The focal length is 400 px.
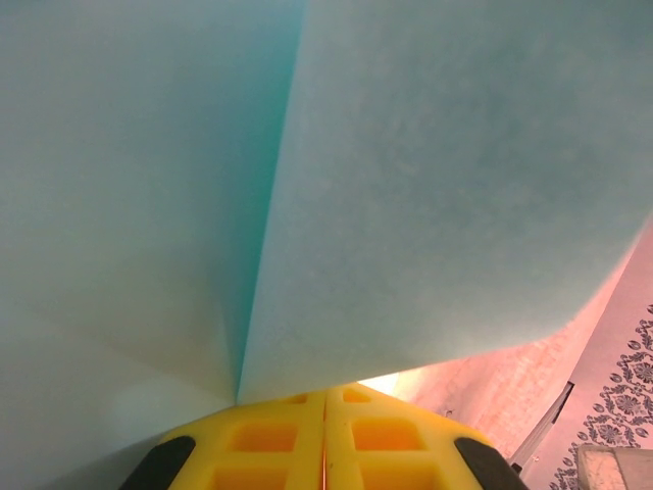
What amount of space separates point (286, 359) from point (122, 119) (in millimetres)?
53

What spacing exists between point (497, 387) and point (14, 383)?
244mm

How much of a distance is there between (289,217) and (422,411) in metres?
0.042

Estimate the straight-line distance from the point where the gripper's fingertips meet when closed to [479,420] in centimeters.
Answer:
18.3

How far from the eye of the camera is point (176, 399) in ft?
0.213

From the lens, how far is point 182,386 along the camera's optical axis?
0.065 metres

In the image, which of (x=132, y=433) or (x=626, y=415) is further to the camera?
(x=626, y=415)

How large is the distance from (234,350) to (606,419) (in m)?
0.752

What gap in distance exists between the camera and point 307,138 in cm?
6.4

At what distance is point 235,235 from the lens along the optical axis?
0.198ft

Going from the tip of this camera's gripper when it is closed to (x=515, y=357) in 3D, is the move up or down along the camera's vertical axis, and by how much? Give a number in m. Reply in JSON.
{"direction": "down", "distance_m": 0.031}

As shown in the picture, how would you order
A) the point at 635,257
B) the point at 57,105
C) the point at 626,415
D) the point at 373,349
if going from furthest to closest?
the point at 626,415 → the point at 635,257 → the point at 373,349 → the point at 57,105

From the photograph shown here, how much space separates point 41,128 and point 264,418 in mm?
55

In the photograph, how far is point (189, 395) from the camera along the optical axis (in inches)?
2.61

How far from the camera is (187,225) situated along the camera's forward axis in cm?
5.4

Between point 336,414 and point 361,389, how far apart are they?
12mm

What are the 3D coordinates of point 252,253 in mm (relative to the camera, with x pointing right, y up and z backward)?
(-11, -1, -64)

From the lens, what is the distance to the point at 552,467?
0.685m

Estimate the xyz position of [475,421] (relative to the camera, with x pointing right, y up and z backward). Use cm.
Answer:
(9.0, -10.0, -23.0)

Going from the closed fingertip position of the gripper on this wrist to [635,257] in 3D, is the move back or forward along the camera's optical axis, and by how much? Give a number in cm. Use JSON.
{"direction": "forward", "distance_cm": 44.0}

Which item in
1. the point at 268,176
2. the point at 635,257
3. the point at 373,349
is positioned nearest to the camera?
the point at 268,176

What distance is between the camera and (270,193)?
6.2cm

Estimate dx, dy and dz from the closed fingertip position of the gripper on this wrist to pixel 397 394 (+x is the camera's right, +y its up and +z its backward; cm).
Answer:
(2.4, -1.3, -3.6)

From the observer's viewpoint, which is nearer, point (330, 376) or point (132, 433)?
point (132, 433)

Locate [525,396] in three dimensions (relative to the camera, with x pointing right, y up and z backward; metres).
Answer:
(0.171, -0.123, -0.330)

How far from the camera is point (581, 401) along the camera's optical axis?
632 mm

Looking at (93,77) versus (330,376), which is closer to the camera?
(93,77)
